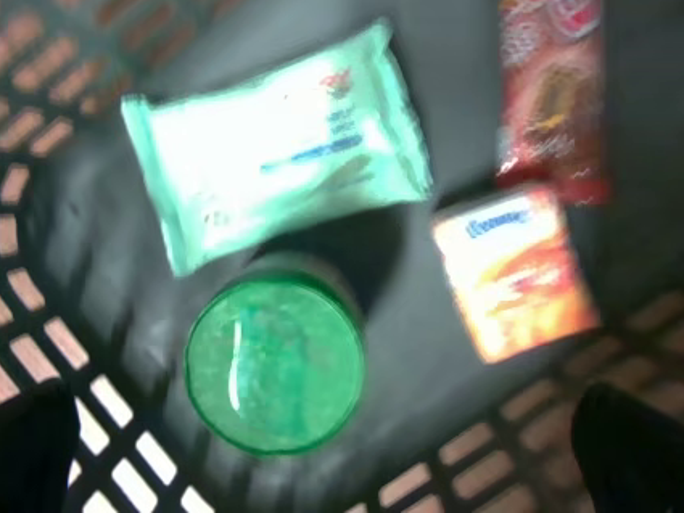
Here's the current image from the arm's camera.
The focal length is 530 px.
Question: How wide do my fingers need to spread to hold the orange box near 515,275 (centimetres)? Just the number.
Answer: 5.7

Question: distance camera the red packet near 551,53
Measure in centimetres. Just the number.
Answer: 24.1

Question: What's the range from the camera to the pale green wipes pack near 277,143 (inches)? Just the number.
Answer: 9.4

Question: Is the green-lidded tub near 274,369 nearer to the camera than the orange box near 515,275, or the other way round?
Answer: green-lidded tub

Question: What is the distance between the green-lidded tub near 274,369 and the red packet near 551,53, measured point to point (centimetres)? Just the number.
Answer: 18.8

